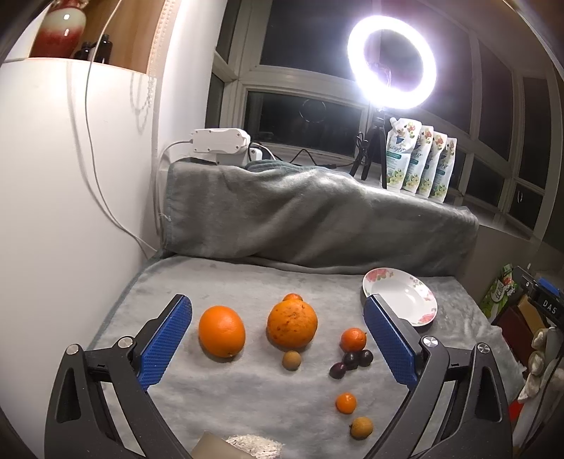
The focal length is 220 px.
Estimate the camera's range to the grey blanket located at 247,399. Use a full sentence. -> In camera coordinates, the grey blanket located at 247,399 has a depth of 8.1 inches.
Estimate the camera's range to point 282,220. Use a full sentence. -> In camera coordinates, point 282,220 has a depth of 16.3 inches.
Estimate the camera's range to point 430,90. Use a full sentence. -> In camera coordinates, point 430,90 has a depth of 14.5 inches.
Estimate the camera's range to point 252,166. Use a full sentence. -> In camera coordinates, point 252,166 has a depth of 15.3 inches.
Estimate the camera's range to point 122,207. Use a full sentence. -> In camera coordinates, point 122,207 has a depth of 12.1 inches.
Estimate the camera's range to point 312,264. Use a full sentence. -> In camera coordinates, point 312,264 has a depth of 18.9 inches.
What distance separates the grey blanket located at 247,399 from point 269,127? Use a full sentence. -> The vector from the grey blanket located at 247,399 to point 269,127 has a length of 46.4 inches.
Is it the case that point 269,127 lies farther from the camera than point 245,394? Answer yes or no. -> yes
